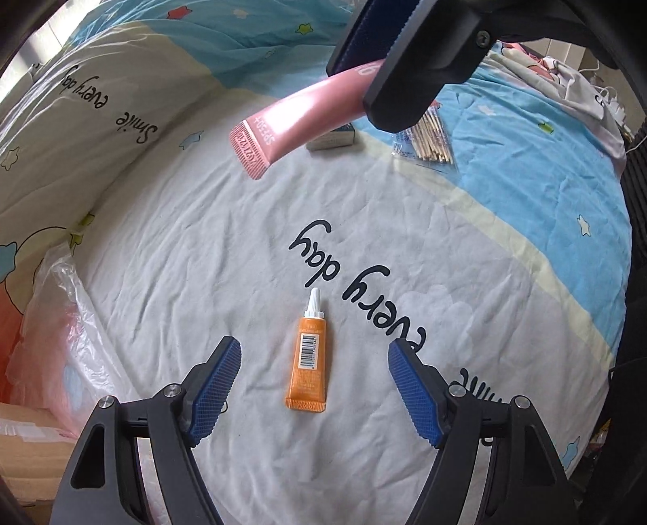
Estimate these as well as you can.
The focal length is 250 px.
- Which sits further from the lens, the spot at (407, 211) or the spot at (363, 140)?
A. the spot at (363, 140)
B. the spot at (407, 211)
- A. the spot at (363, 140)
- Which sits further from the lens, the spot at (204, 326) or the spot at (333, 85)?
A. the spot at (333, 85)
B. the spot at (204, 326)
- B. the spot at (204, 326)
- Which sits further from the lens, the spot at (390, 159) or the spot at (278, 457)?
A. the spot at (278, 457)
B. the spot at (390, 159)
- B. the spot at (390, 159)
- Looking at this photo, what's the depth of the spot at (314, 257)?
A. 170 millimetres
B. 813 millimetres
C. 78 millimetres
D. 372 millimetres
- A. 170 millimetres
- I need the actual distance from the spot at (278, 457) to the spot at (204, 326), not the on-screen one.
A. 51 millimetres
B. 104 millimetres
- B. 104 millimetres
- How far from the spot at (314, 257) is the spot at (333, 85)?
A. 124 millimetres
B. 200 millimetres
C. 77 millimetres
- A. 124 millimetres
